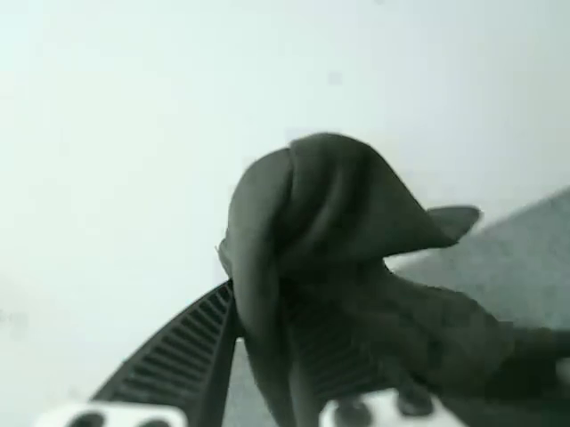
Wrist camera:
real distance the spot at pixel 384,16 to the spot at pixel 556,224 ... 340 millimetres
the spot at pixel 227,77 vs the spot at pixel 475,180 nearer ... the spot at pixel 227,77
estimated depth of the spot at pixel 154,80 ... 434 millimetres
